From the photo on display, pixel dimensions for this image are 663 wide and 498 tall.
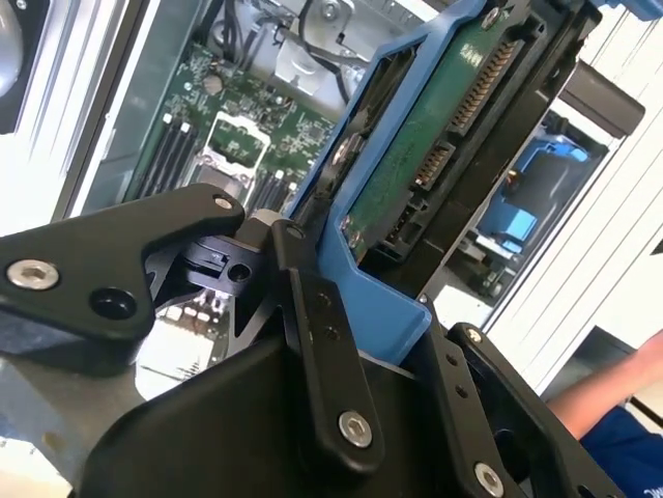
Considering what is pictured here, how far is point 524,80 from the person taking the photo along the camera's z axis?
10.9 centimetres

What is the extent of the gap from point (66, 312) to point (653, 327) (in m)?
1.066

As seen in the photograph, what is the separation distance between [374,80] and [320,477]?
16.4cm

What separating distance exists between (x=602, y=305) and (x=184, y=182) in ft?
2.177

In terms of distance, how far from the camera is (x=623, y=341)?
2.776 feet

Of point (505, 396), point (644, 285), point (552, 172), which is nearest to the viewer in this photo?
point (505, 396)

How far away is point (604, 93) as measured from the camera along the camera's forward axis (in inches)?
14.07

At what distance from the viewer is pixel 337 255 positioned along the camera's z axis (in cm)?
12.1

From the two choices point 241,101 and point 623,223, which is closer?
point 241,101

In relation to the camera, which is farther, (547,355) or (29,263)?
(547,355)

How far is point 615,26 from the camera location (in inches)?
19.90

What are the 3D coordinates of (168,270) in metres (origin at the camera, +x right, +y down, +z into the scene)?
(-0.041, 0.006, 0.105)

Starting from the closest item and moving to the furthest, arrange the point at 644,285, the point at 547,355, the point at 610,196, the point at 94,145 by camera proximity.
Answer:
the point at 94,145
the point at 610,196
the point at 547,355
the point at 644,285

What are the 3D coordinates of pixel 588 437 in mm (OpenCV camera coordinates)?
(579, 425, 906)

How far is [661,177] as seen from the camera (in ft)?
1.933

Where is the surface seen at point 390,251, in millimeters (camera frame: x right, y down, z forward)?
(18, 1, 121)

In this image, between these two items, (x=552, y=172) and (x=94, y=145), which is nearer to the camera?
(x=94, y=145)

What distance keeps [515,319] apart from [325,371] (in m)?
0.634

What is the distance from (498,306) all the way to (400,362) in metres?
0.350

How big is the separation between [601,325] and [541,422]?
2.874 feet

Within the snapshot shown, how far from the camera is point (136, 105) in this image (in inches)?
15.05

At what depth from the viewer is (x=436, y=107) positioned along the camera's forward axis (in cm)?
11.8

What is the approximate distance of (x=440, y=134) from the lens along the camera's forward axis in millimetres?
114
